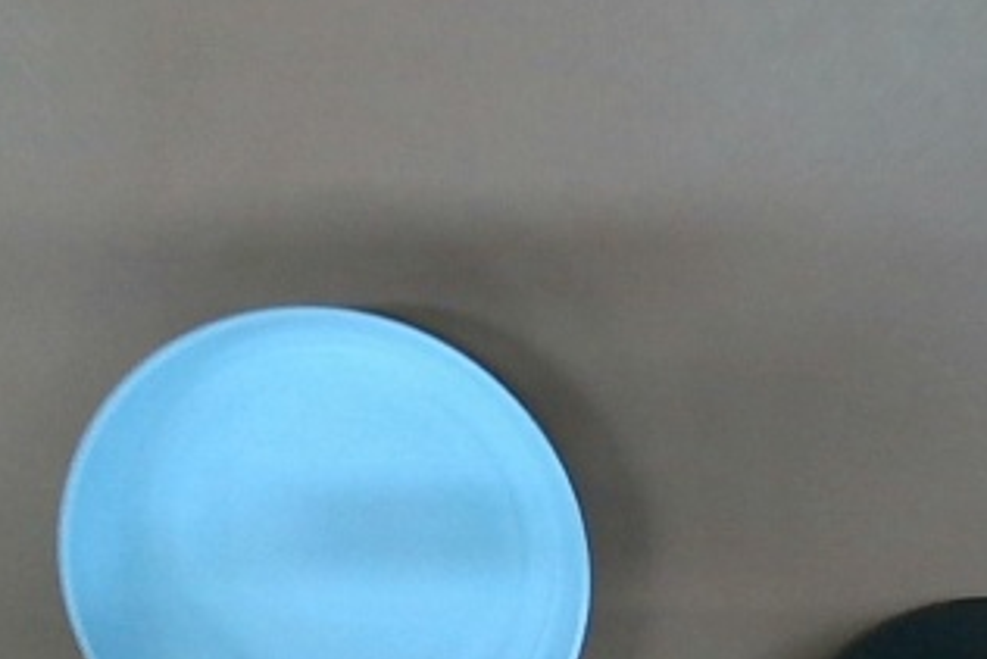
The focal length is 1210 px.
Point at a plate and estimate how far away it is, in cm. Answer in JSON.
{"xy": [326, 541], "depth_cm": 46.6}
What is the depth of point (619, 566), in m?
0.46
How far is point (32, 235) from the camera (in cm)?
45.5
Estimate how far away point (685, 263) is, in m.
0.42
